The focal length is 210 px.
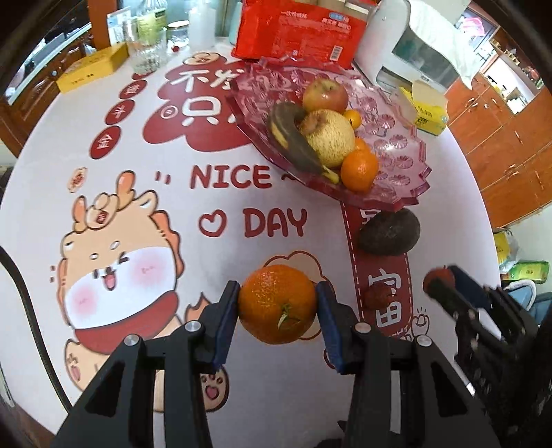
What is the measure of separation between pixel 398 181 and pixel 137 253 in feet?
1.01

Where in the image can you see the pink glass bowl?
[400, 152]

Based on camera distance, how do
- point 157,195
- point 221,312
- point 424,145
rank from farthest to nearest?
point 424,145 → point 157,195 → point 221,312

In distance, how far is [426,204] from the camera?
0.29m

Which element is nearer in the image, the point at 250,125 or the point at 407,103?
the point at 250,125

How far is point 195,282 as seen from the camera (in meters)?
0.19

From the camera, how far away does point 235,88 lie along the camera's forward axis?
0.616 ft

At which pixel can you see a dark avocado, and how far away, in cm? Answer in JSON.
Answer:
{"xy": [390, 233], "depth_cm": 20.0}

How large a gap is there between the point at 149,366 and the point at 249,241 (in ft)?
0.53

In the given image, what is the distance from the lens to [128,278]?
0.17 metres

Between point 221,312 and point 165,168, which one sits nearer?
point 221,312

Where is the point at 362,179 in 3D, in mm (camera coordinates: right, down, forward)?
(86, -53, 191)

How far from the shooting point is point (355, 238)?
238 millimetres

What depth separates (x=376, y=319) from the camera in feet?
0.70

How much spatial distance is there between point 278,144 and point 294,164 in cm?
2.7

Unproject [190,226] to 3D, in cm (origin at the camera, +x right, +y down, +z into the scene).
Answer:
(-8.5, -0.7, 20.3)

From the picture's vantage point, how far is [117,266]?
17.3 cm

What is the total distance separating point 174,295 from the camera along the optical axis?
0.18 metres

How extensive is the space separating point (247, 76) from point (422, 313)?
1.280 feet
